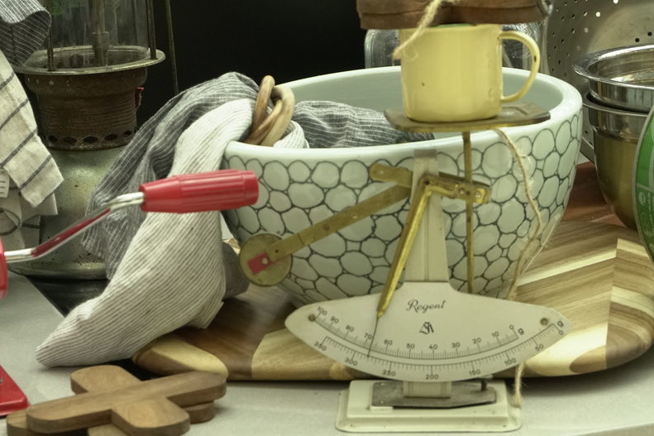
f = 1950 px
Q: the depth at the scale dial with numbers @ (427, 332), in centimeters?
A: 117.3 centimeters.
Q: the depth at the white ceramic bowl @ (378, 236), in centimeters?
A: 122.0 centimeters.
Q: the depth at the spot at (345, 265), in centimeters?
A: 123.6 centimeters.
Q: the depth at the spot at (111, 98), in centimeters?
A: 147.5 centimeters.
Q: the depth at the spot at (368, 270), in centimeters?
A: 123.1 centimeters.
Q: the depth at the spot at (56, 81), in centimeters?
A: 145.9 centimeters.
